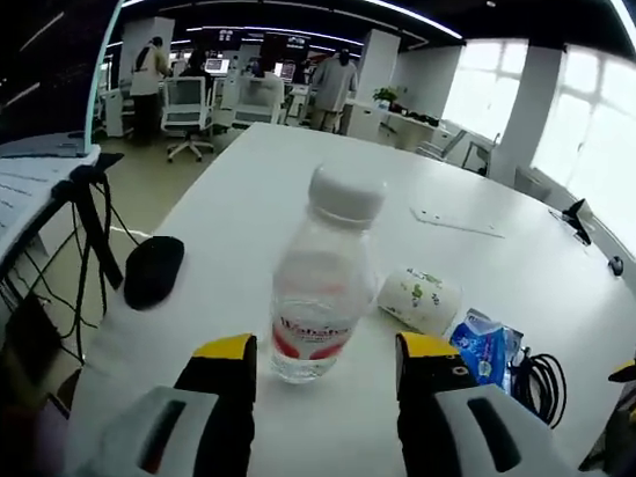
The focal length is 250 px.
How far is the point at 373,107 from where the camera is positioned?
2899mm

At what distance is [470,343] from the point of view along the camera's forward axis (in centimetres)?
21.2

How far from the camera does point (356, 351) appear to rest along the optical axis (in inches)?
8.75

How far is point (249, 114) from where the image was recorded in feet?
7.104

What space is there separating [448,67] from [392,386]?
219.53 inches

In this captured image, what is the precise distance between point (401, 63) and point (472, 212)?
23.374 feet

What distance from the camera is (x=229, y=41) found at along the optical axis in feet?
7.392

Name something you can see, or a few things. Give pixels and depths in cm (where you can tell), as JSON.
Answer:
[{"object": "water bottle", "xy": [322, 279]}, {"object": "worktop", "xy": [505, 265], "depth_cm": 39.6}]

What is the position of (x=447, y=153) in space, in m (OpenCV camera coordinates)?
(1.256, -0.821, 2.034)

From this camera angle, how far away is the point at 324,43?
14.720 feet

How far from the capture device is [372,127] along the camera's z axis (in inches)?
116.89

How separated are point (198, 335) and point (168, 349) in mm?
35

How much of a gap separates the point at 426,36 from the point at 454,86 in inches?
58.82

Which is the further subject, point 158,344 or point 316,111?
point 316,111

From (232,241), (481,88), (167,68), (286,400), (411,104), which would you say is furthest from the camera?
(411,104)

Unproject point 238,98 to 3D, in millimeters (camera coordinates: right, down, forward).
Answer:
(-844, -1434, 2145)

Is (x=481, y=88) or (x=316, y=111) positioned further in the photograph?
(x=481, y=88)

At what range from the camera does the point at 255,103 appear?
86.02 inches
